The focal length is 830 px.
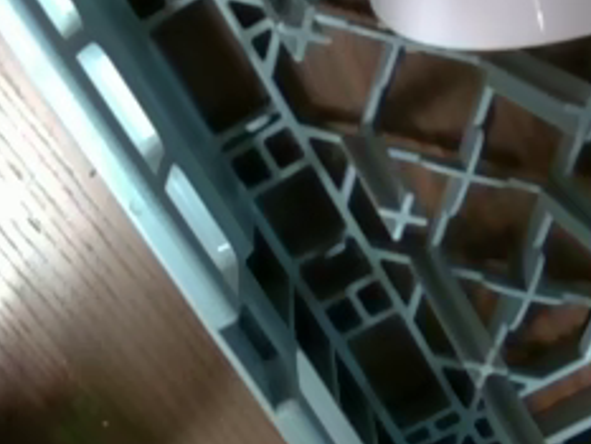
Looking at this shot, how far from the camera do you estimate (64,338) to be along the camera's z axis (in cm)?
32.5

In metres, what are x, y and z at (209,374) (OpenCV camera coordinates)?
(-0.035, 0.062, 0.333)

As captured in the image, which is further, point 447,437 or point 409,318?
point 447,437

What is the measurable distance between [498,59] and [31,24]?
0.151 m

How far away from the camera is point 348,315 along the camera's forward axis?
1.032ft

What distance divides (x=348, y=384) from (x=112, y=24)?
0.152 metres

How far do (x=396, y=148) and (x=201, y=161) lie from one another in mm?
74

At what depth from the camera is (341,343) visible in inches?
12.30

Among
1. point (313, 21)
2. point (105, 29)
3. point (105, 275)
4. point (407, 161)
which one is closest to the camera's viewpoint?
point (105, 29)

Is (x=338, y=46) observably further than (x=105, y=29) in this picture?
Yes

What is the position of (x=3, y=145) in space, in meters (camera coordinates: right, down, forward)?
(-0.106, -0.028, 0.299)

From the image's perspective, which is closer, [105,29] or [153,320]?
[105,29]

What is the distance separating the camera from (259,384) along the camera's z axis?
226mm

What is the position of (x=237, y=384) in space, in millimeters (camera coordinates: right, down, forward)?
(-24, 67, 336)

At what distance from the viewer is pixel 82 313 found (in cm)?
32.2

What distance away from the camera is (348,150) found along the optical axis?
27.7 cm

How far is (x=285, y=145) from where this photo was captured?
11.50 inches

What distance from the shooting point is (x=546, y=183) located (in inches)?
11.73

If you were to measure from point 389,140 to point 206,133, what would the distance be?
0.221 feet

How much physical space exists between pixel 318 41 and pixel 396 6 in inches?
3.06

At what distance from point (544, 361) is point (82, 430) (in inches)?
7.55

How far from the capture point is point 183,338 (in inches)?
12.87

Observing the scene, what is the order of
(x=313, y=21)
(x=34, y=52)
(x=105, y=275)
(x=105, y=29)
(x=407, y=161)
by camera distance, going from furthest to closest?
1. (x=105, y=275)
2. (x=407, y=161)
3. (x=313, y=21)
4. (x=105, y=29)
5. (x=34, y=52)
